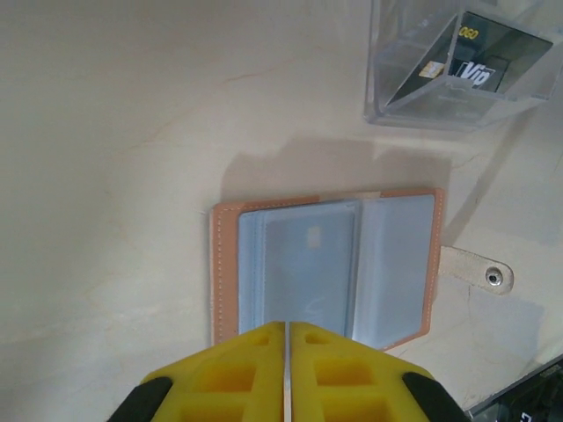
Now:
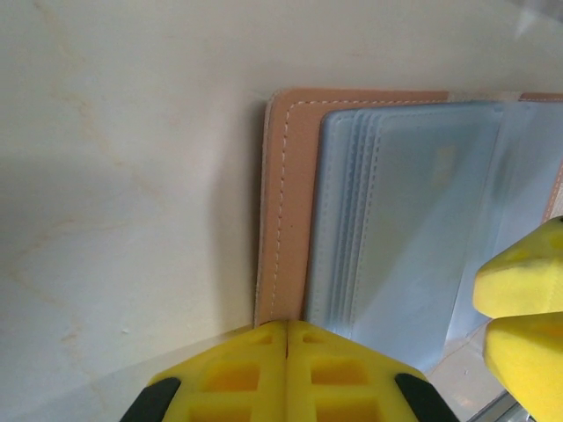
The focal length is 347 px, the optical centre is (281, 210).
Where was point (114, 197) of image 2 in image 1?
[131, 263]
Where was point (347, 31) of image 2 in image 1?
[247, 177]
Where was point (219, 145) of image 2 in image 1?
[181, 237]
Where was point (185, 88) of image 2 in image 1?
[164, 213]
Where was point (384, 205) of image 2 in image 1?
[276, 263]
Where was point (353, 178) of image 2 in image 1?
[252, 250]
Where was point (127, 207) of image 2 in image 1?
[136, 267]
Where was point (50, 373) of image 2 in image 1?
[97, 347]
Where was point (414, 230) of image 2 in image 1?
[303, 278]
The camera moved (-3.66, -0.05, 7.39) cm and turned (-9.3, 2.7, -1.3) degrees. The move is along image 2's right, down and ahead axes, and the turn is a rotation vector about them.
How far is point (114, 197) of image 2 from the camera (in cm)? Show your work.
In image 1: (131, 263)
Lens distortion: small
With the camera's turn undone = (131, 263) rotated by (9.3, -2.7, 1.3) degrees = (112, 203)
Disparity in y = 203 - 197 = 6 px, too small to triangulate
Estimated depth ≈ 6.0 cm
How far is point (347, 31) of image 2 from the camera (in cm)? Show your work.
In image 1: (247, 177)
Lens distortion: small
With the camera's turn undone = (247, 177) rotated by (9.3, -2.7, 1.3) degrees = (231, 117)
Disparity in x = 231 - 347 = -116 px
Pixels from centre = 231 - 281 = -50 px
Depth = (focal length * move right - pixels from centre * move ahead) / disparity = (347 * (-3.66) - (-50) * 7.39) / (-116) = (-1270.02 - (-369.5)) / (-116) = -900.52 / (-116) = 7.8 cm
